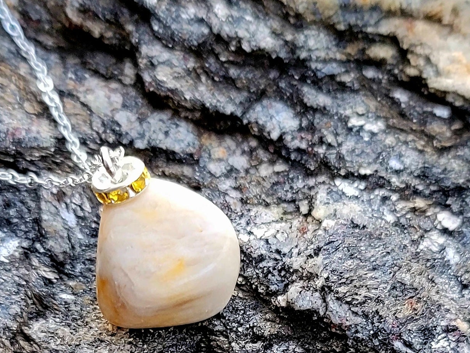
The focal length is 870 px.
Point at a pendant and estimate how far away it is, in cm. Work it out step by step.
Location: (159, 248)
Endpoints: (105, 147), (198, 321)
Size in pixels = sqrt((198 - 105)^2 + (321 - 147)^2) = 197 px
Real size ≈ 2.0 cm
Depth = focal length * real size / size in pixels = 870 * 2.0 / 197 = 8.8 cm
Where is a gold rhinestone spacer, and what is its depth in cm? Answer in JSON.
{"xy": [124, 183], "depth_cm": 9.0}
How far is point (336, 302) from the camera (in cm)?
9.1
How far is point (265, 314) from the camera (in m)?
0.094
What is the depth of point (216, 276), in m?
0.090
